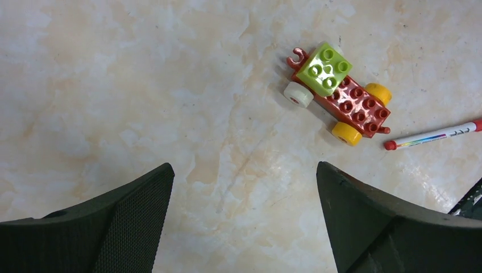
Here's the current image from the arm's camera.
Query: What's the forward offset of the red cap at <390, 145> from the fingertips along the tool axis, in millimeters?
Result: 78 mm
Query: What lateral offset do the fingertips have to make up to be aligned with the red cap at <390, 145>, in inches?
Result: right: 6.0 in
